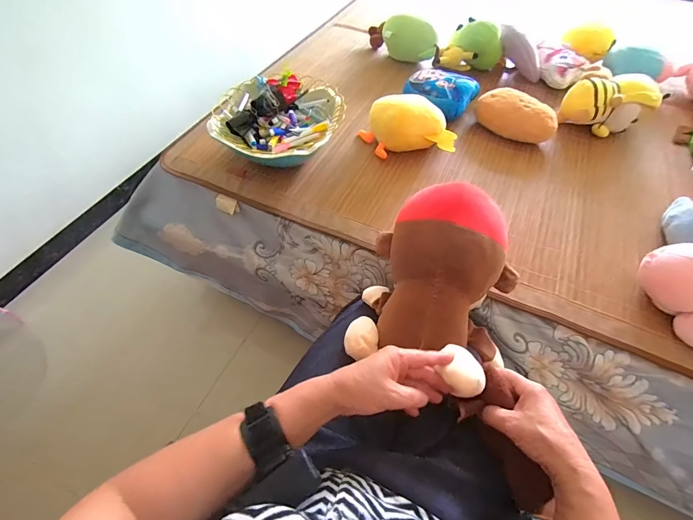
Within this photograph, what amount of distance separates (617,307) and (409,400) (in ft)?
1.556

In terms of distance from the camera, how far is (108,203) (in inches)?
50.70

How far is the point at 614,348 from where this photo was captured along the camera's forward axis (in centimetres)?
55.9

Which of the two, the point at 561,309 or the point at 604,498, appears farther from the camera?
the point at 561,309

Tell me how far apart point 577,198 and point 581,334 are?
1.103 ft

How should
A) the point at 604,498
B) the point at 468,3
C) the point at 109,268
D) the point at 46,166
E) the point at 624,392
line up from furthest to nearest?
the point at 468,3 > the point at 109,268 > the point at 46,166 > the point at 624,392 > the point at 604,498

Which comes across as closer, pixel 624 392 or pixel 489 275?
pixel 489 275

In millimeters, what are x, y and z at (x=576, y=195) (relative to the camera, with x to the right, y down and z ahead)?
(516, -144, 747)

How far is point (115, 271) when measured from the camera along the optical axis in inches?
48.20

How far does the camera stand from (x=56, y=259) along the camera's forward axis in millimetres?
1172

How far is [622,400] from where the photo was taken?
56.2 cm

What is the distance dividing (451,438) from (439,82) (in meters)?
0.820

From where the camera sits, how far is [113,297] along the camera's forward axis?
1.184 metres

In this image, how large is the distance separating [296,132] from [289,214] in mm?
188

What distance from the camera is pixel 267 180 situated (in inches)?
30.21

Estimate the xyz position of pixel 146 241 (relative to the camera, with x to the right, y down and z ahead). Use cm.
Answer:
(-51.7, -4.8, 86.0)

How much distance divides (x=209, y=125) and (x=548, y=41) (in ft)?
4.486

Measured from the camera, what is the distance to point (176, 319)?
129.2cm

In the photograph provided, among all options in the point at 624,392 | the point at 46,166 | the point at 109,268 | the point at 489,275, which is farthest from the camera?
the point at 109,268

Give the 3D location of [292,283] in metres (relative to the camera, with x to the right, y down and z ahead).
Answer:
(-0.121, 0.052, 0.745)

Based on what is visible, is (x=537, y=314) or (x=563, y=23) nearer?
(x=537, y=314)

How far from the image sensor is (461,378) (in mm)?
386

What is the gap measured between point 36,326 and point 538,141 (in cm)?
155.7
